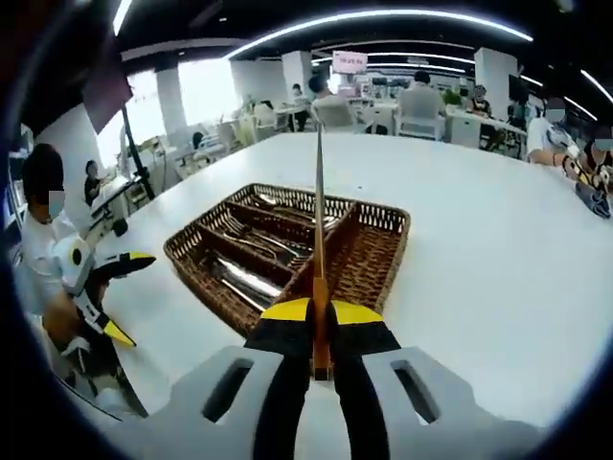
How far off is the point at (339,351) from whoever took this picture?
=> The camera is 6.5 cm from the point at (339,351).
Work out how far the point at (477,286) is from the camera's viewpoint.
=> Looks like 14.2 cm.
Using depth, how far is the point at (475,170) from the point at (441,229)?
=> They're about 32.0 cm apart.
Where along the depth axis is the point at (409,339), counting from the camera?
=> Depth: 11.3 cm.
